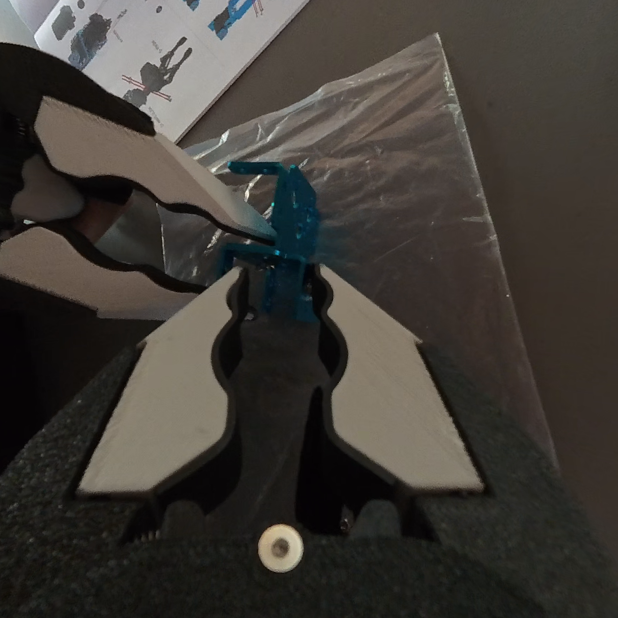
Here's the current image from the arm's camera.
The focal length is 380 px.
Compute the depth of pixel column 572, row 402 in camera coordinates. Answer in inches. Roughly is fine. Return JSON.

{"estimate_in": 6}

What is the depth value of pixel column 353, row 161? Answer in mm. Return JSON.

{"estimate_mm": 196}

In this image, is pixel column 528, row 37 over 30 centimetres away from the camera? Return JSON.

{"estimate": false}

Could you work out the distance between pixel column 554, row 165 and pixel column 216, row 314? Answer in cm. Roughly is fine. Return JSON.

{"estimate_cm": 15}

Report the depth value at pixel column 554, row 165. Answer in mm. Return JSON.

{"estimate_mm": 164}

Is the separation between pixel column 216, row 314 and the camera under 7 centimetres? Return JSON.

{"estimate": false}

